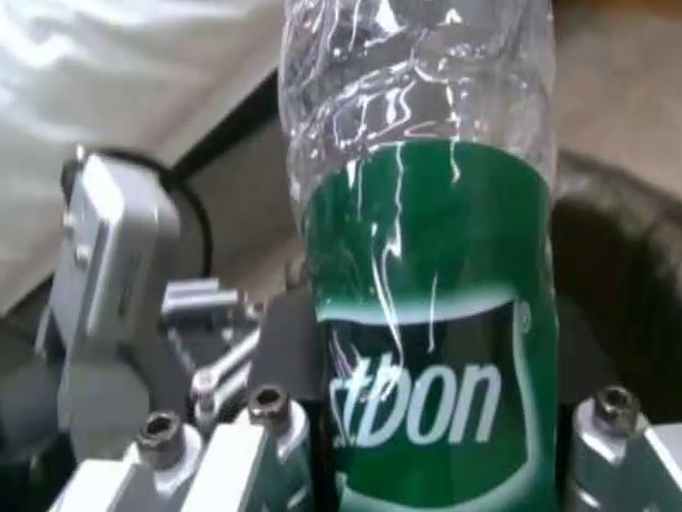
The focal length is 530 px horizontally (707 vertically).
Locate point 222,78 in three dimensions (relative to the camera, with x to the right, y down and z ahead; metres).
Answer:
(-0.198, -0.221, 0.909)

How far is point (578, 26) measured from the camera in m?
1.227

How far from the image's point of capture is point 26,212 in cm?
78.5

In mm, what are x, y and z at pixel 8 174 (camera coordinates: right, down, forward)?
(-461, -84, 759)

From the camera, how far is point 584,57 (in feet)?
3.766

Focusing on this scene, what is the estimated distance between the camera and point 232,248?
1.062 metres

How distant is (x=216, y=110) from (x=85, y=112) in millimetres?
218

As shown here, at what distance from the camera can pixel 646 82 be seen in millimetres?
1020

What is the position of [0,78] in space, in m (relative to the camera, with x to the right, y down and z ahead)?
(-0.450, -0.175, 0.729)

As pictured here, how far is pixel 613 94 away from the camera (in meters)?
1.034

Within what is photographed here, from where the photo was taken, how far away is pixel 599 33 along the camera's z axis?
117.8 centimetres

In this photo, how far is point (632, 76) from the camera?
1.045 meters

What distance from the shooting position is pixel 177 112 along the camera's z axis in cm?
87.9
